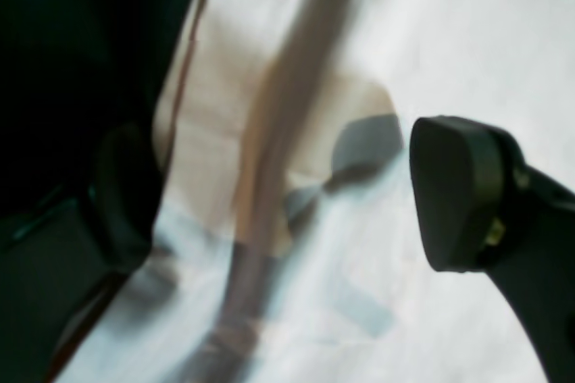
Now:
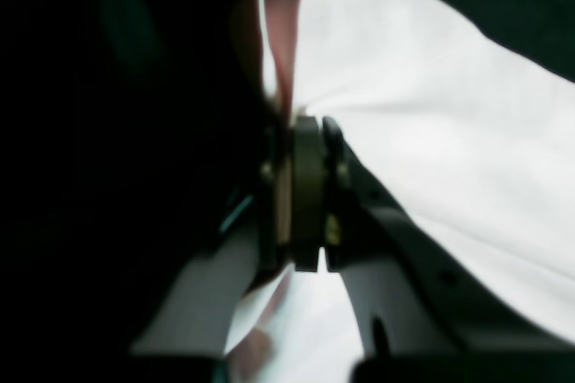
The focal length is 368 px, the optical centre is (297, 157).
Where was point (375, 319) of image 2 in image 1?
on the gripper
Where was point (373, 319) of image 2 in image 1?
on the gripper
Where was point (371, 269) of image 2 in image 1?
on the gripper
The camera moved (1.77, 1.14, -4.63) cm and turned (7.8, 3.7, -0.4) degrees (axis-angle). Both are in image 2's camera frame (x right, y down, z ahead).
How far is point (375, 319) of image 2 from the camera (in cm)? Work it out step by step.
In image 1: it moves with the camera, so can't triangulate
Depth by eye: about 8.1 cm
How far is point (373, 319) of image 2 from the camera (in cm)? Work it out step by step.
In image 1: it moves with the camera, so can't triangulate
Depth by eye: about 8.3 cm
